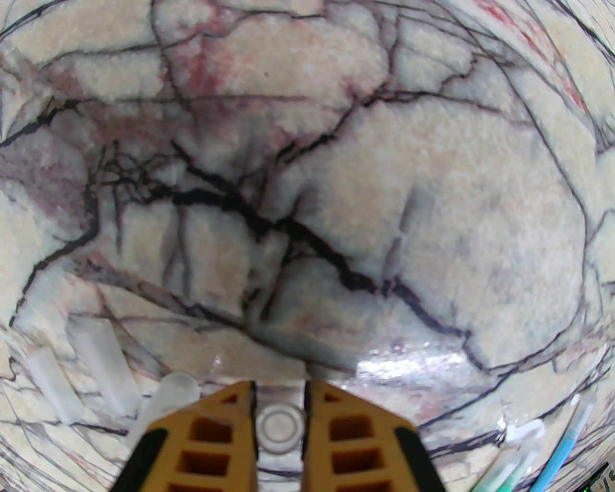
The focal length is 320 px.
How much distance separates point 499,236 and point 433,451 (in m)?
0.101

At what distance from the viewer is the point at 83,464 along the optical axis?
0.126 m

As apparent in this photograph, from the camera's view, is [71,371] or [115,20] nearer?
[115,20]

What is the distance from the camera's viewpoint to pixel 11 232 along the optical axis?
98 mm

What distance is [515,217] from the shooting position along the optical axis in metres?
0.086

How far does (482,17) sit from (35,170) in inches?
6.89

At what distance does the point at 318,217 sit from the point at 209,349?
0.182ft

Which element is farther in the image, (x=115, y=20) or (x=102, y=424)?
(x=102, y=424)

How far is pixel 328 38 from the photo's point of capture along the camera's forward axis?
0.080 m

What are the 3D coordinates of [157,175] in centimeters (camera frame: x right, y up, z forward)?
(-3.7, 1.8, 9.1)

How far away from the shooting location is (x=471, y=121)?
8.2cm

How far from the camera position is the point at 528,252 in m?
0.088

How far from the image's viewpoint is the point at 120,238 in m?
0.095

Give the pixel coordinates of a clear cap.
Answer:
(279, 425)

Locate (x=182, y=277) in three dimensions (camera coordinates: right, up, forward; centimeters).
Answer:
(-3.0, -1.3, 9.6)

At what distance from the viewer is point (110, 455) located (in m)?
0.119

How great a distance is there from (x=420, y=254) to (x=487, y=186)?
33 mm
